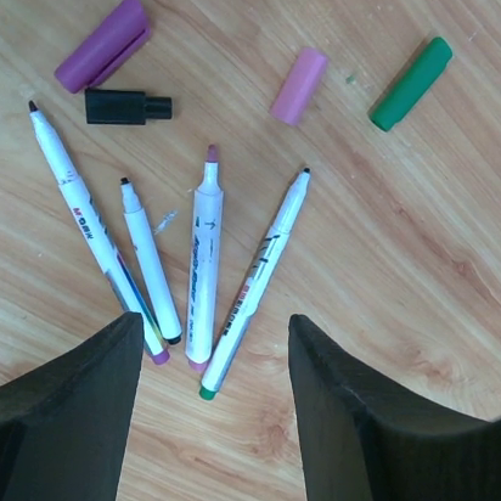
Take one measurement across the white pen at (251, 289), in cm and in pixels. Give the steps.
Actual span ~ 13.0 cm
Edges: (203, 398), (307, 167)
Span in the image = sqrt((307 - 203)**2 + (398 - 167)**2) = 253 px
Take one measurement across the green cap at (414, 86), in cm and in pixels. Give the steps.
Actual span ~ 1.3 cm
Edges: (401, 75), (423, 94)
Span in the image = sqrt((423 - 401)**2 + (94 - 75)**2) = 29 px
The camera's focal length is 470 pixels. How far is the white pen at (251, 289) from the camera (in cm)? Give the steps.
Depth = focal length * actual span / span in the image = 470 * 13.0 / 253 = 24.2 cm
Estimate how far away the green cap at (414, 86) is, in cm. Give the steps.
Depth = focal length * actual span / span in the image = 470 * 1.3 / 29 = 21.1 cm
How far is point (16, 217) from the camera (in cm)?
20.3
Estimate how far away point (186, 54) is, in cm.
19.0
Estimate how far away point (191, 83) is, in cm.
19.4
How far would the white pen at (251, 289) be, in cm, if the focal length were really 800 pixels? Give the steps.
Depth = focal length * actual span / span in the image = 800 * 13.0 / 253 = 41.1 cm
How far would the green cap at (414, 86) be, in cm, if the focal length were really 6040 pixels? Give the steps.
Depth = focal length * actual span / span in the image = 6040 * 1.3 / 29 = 270.8 cm
